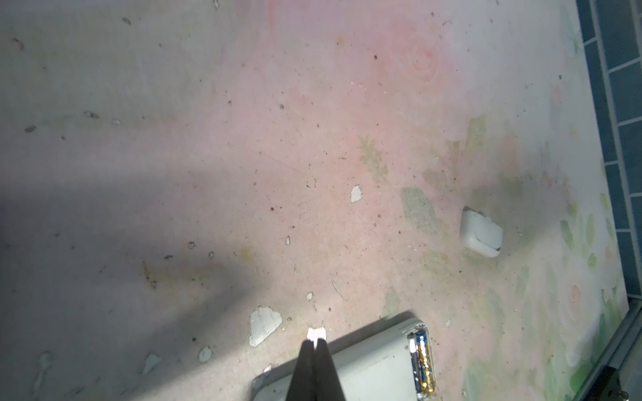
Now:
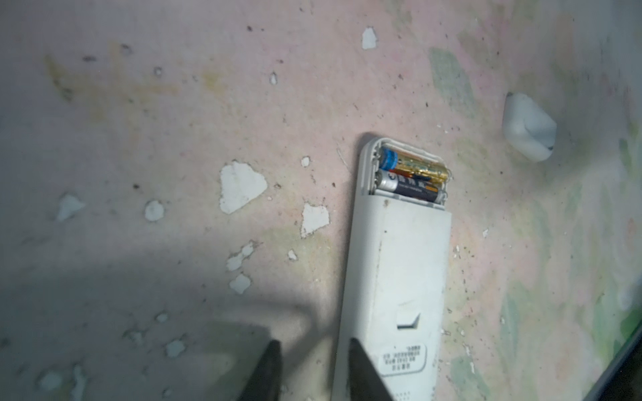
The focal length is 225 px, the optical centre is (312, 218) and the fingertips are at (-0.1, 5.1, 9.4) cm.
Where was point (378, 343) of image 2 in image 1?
out of view
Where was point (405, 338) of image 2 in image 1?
out of view
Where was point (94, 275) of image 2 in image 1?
out of view
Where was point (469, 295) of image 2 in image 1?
[436, 377]
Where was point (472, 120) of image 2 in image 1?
[435, 235]
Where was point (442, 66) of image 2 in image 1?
[411, 200]
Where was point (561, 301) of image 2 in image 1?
[514, 368]
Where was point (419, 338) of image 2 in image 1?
out of view
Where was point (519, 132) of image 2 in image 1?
[472, 241]
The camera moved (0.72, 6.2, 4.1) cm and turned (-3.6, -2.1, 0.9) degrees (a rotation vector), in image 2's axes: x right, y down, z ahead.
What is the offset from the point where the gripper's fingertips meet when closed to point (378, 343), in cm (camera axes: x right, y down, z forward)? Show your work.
Match in image 1: out of view, so can't triangulate
Depth ≈ 10.1 cm
Right of the camera ≈ 3.0 cm
Down from the camera ≈ 5.2 cm
Offset = (right, down, depth) - fingertips = (3.0, 5.2, 10.1) - (-0.1, 5.1, 9.4) = (3.1, 0.1, 0.7) cm
Is that point where the fingertips would close? maybe
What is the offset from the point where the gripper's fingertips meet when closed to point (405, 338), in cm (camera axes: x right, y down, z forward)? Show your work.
Match in image 1: out of view, so can't triangulate
Depth ≈ 10.7 cm
Right of the camera ≈ 4.4 cm
Down from the camera ≈ 5.3 cm
Offset = (right, down, depth) - fingertips = (4.4, 5.3, 10.7) - (-0.1, 5.1, 9.4) = (4.5, 0.2, 1.3) cm
Is that point where the fingertips would close? maybe
